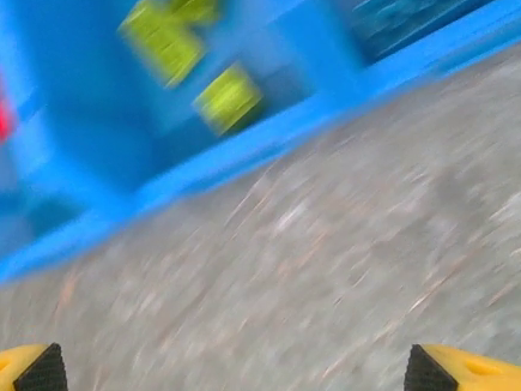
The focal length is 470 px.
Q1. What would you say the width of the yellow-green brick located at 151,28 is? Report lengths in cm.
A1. In reality, the yellow-green brick located at 151,28 is 3.7 cm wide.

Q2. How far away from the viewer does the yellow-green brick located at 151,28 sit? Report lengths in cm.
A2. Measured from the camera, the yellow-green brick located at 151,28 is 33.4 cm away.

